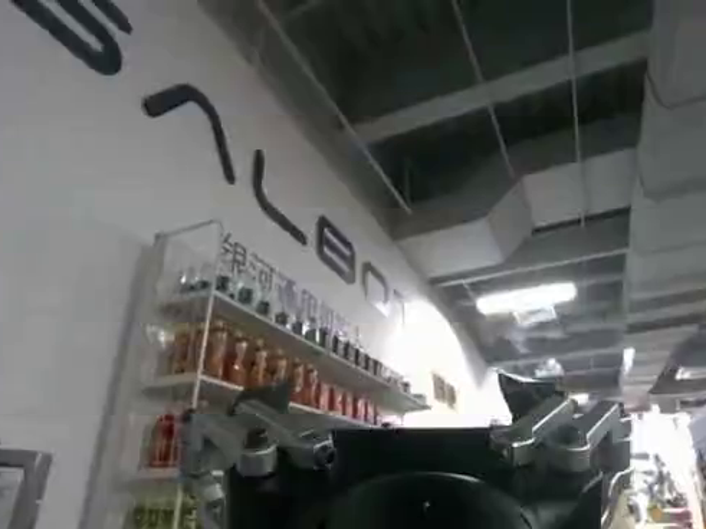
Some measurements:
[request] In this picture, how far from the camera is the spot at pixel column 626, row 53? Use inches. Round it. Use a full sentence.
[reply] The depth of the spot at pixel column 626, row 53 is 75 in.
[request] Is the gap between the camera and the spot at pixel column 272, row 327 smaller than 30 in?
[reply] no
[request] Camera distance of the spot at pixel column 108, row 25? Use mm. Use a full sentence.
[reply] The range from the camera to the spot at pixel column 108, row 25 is 1238 mm.
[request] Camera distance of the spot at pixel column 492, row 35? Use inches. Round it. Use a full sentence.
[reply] From the viewpoint of this photo, the spot at pixel column 492, row 35 is 84 in away.
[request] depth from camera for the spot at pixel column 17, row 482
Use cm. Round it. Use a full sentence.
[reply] The camera is separated from the spot at pixel column 17, row 482 by 78 cm.
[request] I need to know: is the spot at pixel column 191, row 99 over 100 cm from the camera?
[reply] yes
